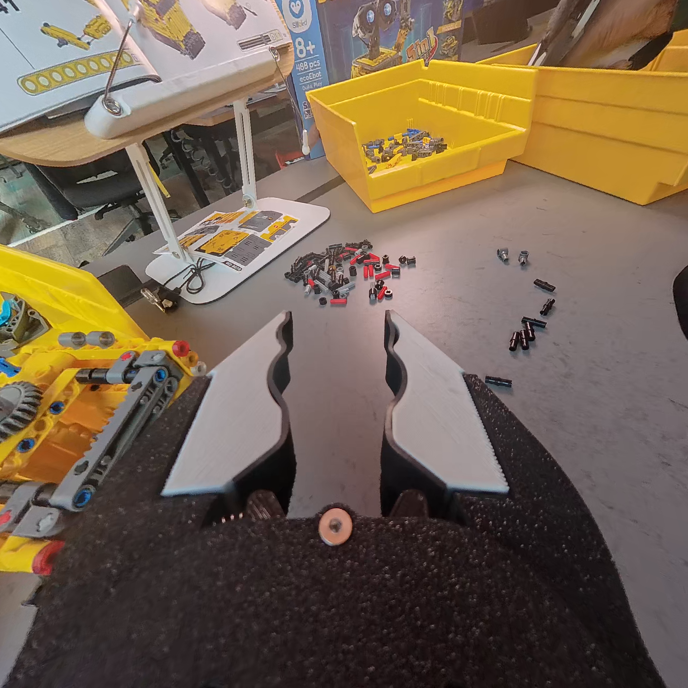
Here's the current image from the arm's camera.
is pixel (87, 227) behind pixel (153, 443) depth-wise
Yes
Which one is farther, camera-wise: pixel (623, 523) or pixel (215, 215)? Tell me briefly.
The more distant is pixel (215, 215).
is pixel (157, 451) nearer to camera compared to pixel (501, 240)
Yes
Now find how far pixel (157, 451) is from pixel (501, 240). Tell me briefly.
The distance is about 334 mm.
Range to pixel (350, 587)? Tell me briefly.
I'd say 45 mm.
